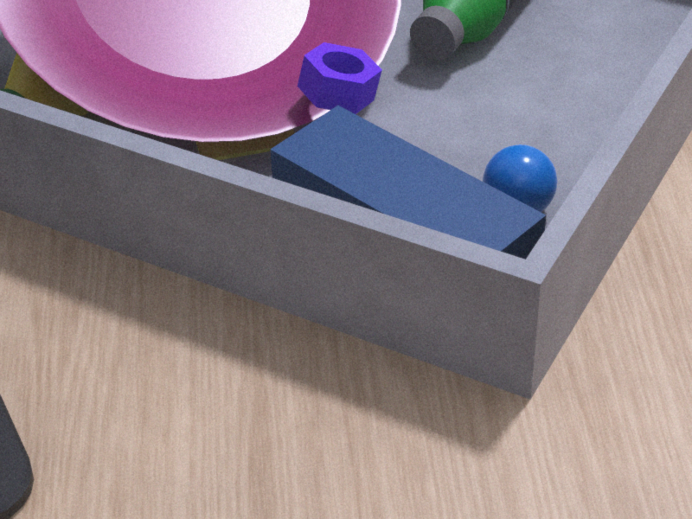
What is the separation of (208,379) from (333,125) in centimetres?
16.1

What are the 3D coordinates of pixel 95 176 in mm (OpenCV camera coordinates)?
(-129, -43, 789)

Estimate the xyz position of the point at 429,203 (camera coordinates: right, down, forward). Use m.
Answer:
(0.042, -0.028, 0.770)

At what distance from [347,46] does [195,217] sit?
0.181 m

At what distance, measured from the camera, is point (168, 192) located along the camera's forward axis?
2.523 feet

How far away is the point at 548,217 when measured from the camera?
829 mm

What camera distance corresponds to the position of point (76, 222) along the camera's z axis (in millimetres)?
821

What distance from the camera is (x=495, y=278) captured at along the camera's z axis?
69.5 cm

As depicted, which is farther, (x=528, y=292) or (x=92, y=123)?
(x=92, y=123)

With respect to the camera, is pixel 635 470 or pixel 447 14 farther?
pixel 447 14

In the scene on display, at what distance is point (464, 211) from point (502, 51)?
21.6cm

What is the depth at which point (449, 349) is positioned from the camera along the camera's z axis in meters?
0.739

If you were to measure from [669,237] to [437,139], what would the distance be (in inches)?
5.82

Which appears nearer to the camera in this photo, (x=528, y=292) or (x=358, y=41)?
(x=528, y=292)

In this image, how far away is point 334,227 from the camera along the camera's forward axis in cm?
72.6

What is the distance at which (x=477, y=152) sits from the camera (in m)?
0.873

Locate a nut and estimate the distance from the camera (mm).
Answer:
[339, 77], 836 mm

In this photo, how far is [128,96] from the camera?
33.46 inches
